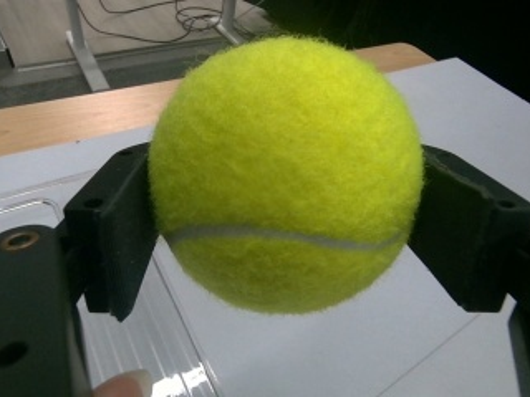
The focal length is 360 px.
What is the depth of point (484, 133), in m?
0.456
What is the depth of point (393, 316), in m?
0.257
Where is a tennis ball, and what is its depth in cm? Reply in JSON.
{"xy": [287, 149], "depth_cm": 7.3}
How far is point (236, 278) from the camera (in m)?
0.083
